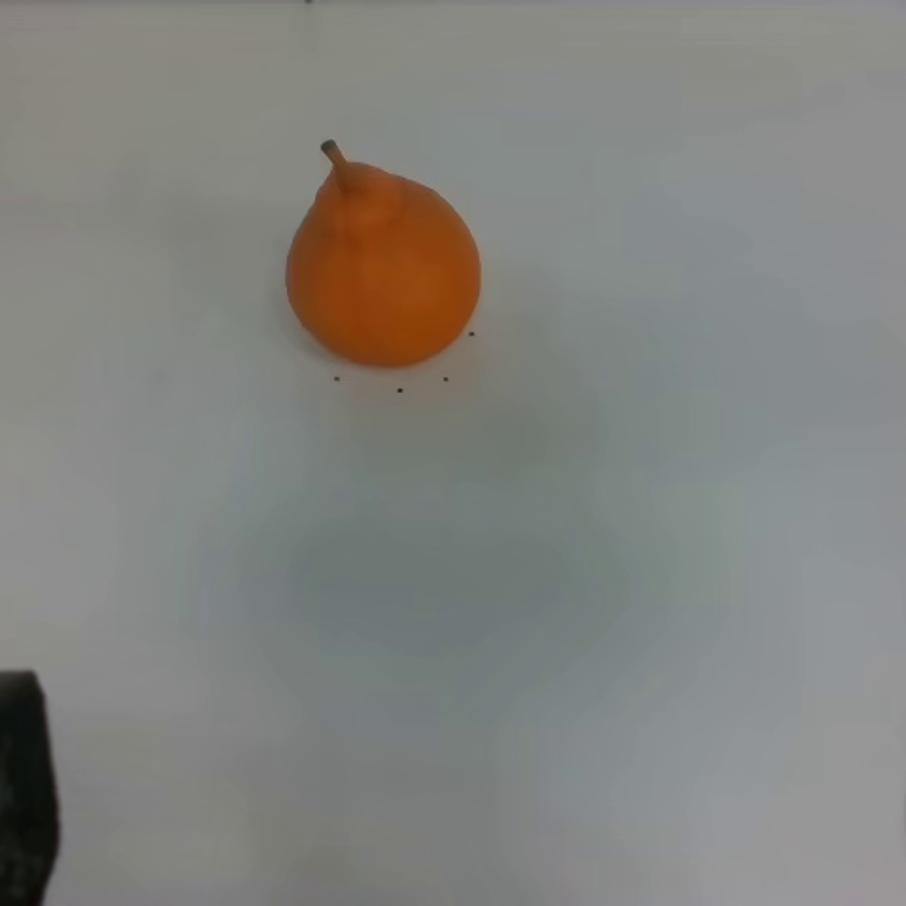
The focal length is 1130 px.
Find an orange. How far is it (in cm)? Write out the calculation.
Position in the image: (384, 265)
Edges: (295, 237), (478, 293)
Size in the image = sqrt((478 - 295)**2 + (293 - 237)**2) = 191 px
Actual size ~ 8.0 cm
Depth = focal length * actual size / size in the image = 1130 * 8.0 / 191 = 47.3 cm
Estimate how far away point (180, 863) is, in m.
0.366
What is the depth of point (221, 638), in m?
0.418
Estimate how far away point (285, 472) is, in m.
0.468
